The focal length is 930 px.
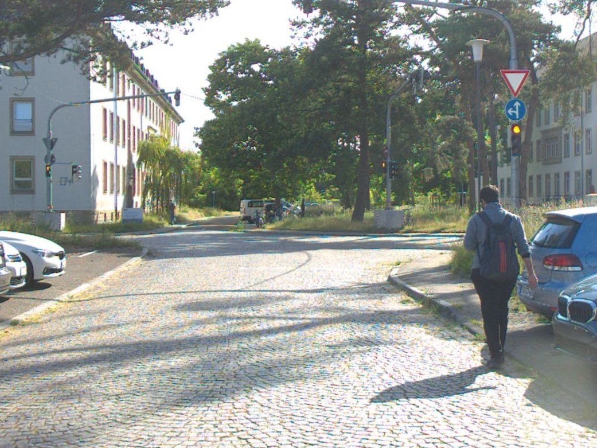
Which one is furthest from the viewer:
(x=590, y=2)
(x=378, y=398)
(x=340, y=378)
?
(x=590, y=2)

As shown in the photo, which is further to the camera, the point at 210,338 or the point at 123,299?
the point at 123,299

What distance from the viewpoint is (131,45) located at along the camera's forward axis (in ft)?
88.8

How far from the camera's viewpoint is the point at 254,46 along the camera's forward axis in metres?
67.7

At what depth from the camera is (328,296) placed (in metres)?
15.4

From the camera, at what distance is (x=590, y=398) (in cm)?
756

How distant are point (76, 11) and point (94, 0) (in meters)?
0.82

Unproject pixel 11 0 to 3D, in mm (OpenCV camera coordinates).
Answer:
(-8178, -6082, 26400)

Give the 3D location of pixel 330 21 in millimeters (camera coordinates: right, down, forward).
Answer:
(1921, -11450, 54693)

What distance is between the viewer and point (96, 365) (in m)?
9.02

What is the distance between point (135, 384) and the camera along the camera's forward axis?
789 centimetres

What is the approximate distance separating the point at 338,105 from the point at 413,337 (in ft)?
135

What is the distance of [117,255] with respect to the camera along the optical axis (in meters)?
27.6

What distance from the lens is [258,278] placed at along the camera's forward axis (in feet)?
61.9

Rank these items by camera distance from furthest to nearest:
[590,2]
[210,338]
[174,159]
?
1. [174,159]
2. [590,2]
3. [210,338]

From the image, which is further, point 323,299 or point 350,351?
point 323,299

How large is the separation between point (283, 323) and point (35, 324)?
3458mm

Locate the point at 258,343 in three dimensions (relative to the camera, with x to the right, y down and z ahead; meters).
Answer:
(-0.43, 1.23, 10.03)

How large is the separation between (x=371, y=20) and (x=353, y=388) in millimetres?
43480

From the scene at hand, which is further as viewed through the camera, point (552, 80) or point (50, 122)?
point (50, 122)

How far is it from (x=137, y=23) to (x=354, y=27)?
25.4m

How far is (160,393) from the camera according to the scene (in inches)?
295

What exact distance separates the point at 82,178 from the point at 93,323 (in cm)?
4698
